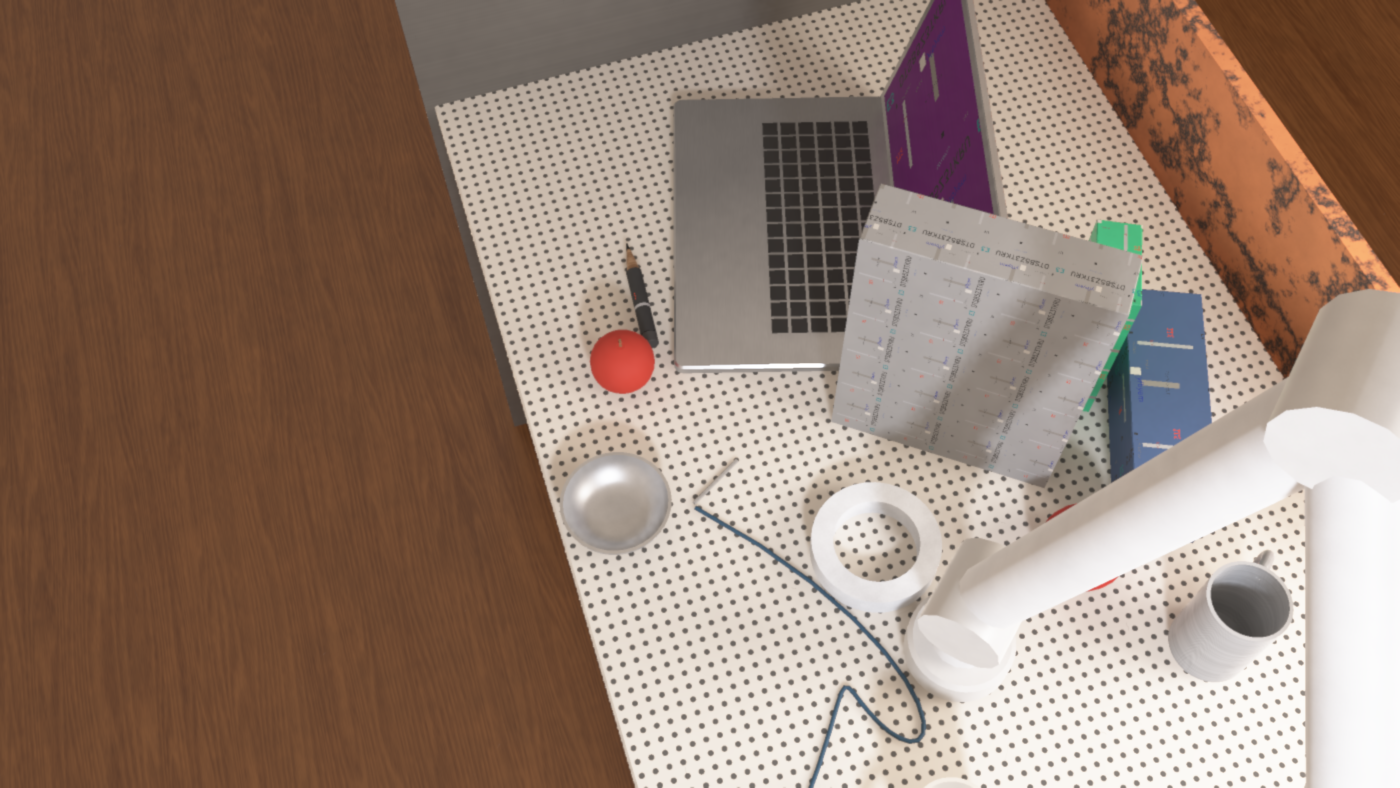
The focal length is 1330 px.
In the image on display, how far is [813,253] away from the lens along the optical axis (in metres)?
1.322

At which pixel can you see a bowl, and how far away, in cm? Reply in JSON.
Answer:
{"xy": [615, 503], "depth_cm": 119.7}

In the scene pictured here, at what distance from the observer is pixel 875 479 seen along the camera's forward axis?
3.970ft

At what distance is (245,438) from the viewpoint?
6.768ft

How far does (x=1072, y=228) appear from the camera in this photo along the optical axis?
134.8 centimetres

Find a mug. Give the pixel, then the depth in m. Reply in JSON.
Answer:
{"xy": [1241, 609], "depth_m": 1.114}

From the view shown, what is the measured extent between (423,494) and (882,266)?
1.173m

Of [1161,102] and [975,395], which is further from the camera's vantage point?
[1161,102]

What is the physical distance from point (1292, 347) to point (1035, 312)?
0.440m

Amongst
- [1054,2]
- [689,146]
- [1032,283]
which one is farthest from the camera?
[1054,2]

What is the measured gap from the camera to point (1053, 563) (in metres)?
0.864

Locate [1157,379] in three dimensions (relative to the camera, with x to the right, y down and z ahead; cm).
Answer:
(40.5, -1.3, 117.4)

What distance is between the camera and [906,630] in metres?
1.125

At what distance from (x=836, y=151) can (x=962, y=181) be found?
23.5 cm

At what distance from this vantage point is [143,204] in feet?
7.525

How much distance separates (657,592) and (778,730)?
159mm

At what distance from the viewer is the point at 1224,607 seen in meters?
1.128

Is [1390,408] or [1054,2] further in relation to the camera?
[1054,2]

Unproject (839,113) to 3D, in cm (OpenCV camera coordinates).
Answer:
(14.8, -29.8, 141.2)
